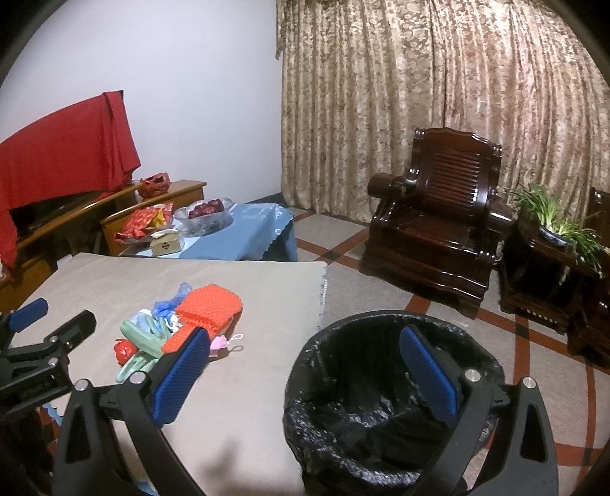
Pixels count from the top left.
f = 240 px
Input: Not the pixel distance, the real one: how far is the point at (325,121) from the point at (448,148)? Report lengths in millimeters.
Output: 1253
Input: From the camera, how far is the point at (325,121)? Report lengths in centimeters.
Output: 206.5
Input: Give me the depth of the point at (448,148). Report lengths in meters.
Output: 1.350
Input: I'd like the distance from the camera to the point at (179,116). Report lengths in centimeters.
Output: 151.0
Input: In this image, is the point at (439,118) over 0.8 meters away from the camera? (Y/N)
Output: Y
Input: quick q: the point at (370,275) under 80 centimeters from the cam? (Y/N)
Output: N
